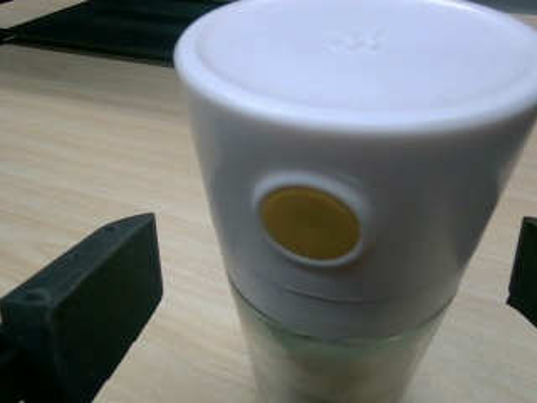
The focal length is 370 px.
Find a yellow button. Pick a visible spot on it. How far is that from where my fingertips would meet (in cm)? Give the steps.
Where the fingertips would meet: pixel (330, 222), depth: about 11.2 cm
Yellow button: pixel (311, 222), depth: about 4.6 cm
Forward = object depth - fingertip depth = 4.6 - 11.2 = -6.6 cm
Right of the fingertips: about -0.8 cm
Down from the fingertips: about -0.4 cm
Distance = sqrt(forward^2 + right^2 + down^2) = sqrt((-6.6)^2 + (-0.8)^2 + (-0.4)^2) = 6.7 cm
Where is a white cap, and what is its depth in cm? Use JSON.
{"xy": [364, 99], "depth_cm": 4.3}
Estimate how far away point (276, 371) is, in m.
0.09
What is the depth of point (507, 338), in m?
0.15
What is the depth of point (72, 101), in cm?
30.9
